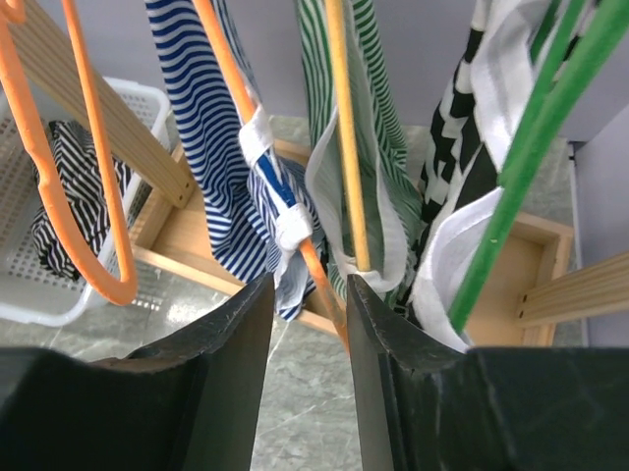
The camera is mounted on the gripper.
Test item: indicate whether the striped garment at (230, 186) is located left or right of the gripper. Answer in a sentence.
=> Aligning the TCP with the striped garment at (230, 186) requires a shift to the left.
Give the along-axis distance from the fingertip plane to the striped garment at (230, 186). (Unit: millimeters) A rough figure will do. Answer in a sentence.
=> The axial distance from the jaws to the striped garment at (230, 186) is 218 millimeters.
